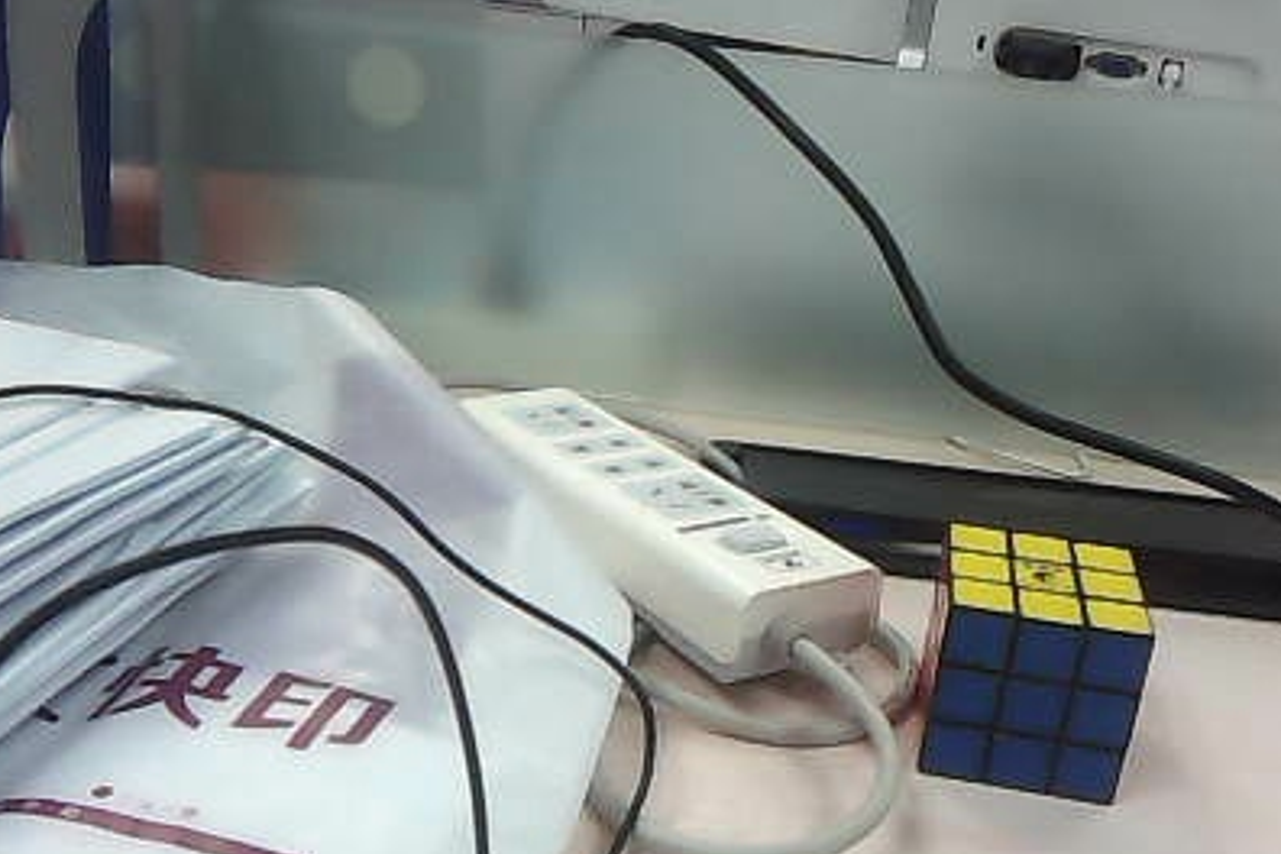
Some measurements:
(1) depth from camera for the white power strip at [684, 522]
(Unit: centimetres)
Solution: Looks like 48.3 cm.
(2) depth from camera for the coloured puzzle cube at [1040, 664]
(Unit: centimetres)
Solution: Looks like 41.7 cm.
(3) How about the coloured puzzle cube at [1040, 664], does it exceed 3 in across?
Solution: no
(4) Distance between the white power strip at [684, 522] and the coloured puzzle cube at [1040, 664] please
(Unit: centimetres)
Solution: It comes to 12.6 cm.
